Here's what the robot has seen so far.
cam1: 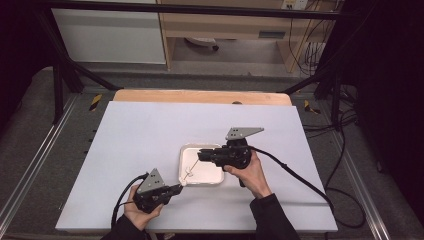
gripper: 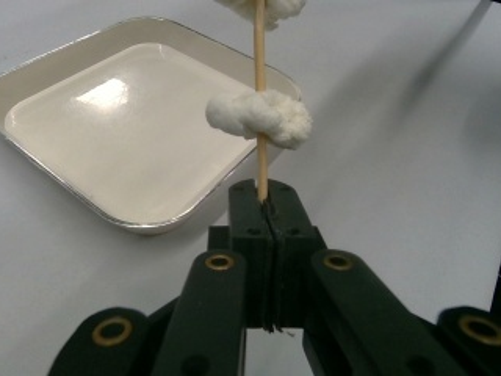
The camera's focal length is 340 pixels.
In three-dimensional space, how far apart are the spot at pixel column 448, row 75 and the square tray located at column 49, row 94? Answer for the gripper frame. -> About 30.9 centimeters apart.
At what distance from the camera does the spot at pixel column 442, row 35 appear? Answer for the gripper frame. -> It's about 34.3 centimeters away.
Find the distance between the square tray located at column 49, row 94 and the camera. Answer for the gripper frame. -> Maybe 20.9 centimeters.
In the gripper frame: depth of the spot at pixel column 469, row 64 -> It's about 31.2 centimeters away.
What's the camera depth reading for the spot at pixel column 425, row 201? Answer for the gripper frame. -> Estimated at 20.3 centimeters.
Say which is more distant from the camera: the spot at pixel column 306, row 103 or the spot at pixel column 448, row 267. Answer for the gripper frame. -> The spot at pixel column 306, row 103 is more distant.
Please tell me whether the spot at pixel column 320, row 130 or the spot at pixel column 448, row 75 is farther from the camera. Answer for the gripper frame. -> The spot at pixel column 448, row 75 is further away.
